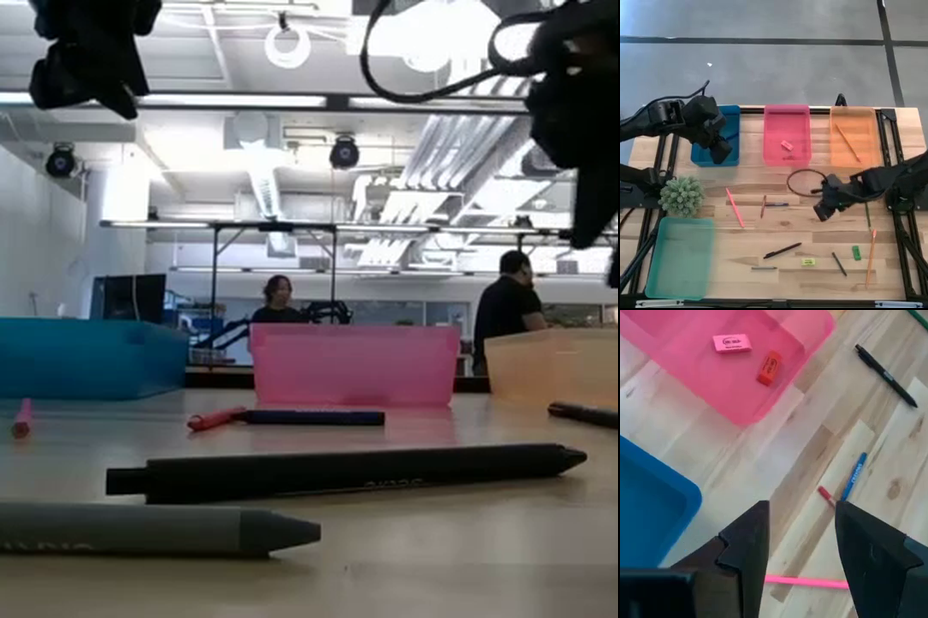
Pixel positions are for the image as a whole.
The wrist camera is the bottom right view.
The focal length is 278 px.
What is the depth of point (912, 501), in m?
0.434
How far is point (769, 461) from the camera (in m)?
0.369
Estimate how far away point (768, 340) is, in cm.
39.9
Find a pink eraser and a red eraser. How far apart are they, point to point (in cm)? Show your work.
Pink eraser: at (732, 342), depth: about 37.5 cm
Red eraser: at (769, 368), depth: about 38.5 cm
Gap across the image: about 5.9 cm
Depth gap = 38.5 - 37.5 = 1.0 cm
Straight-line distance = sqrt(gap across the image^2 + depth gap^2) = sqrt(5.9^2 + 1.0^2) = 6.0 cm
